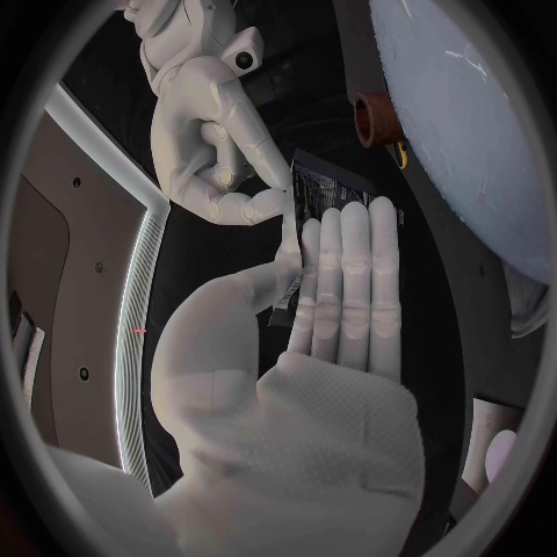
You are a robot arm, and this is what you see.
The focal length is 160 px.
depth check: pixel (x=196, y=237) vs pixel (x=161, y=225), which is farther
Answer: Pixel (x=161, y=225), I'd say.
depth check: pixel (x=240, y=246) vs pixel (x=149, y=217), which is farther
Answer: Pixel (x=149, y=217), I'd say.
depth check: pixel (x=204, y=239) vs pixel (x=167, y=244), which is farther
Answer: Pixel (x=167, y=244), I'd say.
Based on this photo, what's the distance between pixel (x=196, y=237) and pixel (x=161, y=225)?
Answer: Approximately 63.2 centimetres.
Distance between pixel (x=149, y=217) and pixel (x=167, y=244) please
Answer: Best guess: 31.0 centimetres.
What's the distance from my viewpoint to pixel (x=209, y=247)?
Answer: It's 90.0 centimetres away.
